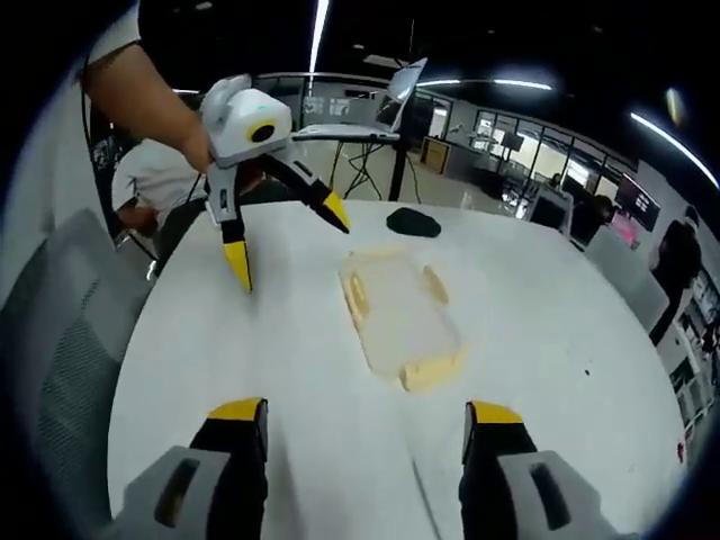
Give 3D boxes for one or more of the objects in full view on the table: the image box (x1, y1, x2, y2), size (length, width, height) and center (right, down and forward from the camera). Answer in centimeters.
beige plastic tray: [340, 252, 461, 390], [20.1, 12.1, 2.9], [4.8, 3.2, 26.3] cm

